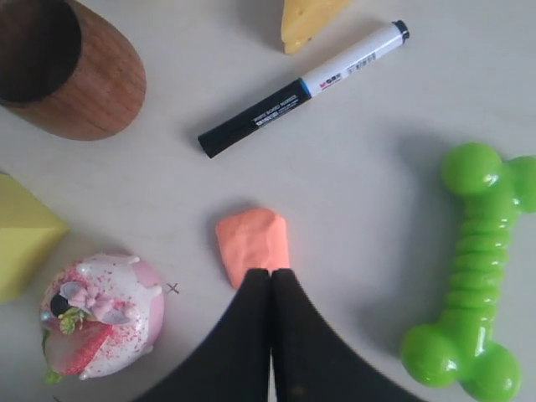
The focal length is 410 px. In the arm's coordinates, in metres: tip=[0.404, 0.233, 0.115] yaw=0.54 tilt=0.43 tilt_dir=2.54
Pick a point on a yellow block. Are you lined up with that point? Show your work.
Yellow block: at (32, 230)
Spot straight below the gripper: (305, 246)
Gap right in the picture ≈ -0.161 m
Gap up in the picture ≈ 0.008 m
Picture right, in the arm's axes = (cos(yaw), sin(yaw)) = (cos(0.54), sin(0.54)) = (0.858, 0.514)
Picture up, in the arm's axes = (-sin(yaw), cos(yaw)) = (-0.514, 0.858)
Move = gap right · picture right + gap up · picture up = -0.161 · (0.858, 0.514) + 0.008 · (-0.514, 0.858) = (-0.142, -0.076) m
Target = tip + move = (0.404, 0.233) + (-0.142, -0.076) = (0.262, 0.157) m
Length of the move = √((-0.142)² + (-0.076)²) = 0.161 m
Lined up (within 0.02 m)? 0.161 ≥ 0.02, so no
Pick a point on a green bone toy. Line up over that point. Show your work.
Green bone toy: at (453, 349)
Spot straight below the gripper: (305, 246)
Gap right in the picture ≈ 0.079 m
Gap up in the picture ≈ -0.046 m
Picture right, in the arm's axes = (cos(yaw), sin(yaw)) = (cos(0.54), sin(0.54)) = (0.858, 0.514)
Picture up, in the arm's axes = (-sin(yaw), cos(yaw)) = (-0.514, 0.858)
Move = gap right · picture right + gap up · picture up = 0.079 · (0.858, 0.514) + (-0.046) · (-0.514, 0.858) = (0.091, 0.001) m
Target = tip + move = (0.404, 0.233) + (0.091, 0.001) = (0.495, 0.234) m
Length of the move = √(0.091² + 0.001²) = 0.091 m
Lined up before the move (within 0.02 m)? 0.091 ≥ 0.02, so no
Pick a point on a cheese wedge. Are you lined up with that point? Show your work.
Cheese wedge: at (306, 17)
Spot straight below the gripper: (305, 246)
Gap right in the picture ≈ -0.001 m
Gap up in the picture ≈ 0.138 m
Picture right, in the arm's axes = (cos(yaw), sin(yaw)) = (cos(0.54), sin(0.54)) = (0.858, 0.514)
Picture up, in the arm's axes = (-sin(yaw), cos(yaw)) = (-0.514, 0.858)
Move = gap right · picture right + gap up · picture up = -0.001 · (0.858, 0.514) + 0.138 · (-0.514, 0.858) = (-0.072, 0.118) m
Target = tip + move = (0.404, 0.233) + (-0.072, 0.118) = (0.332, 0.351) m
Length of the move = √((-0.072)² + 0.118²) = 0.138 m
Lined up (within 0.02 m)? 0.138 ≥ 0.02, so no
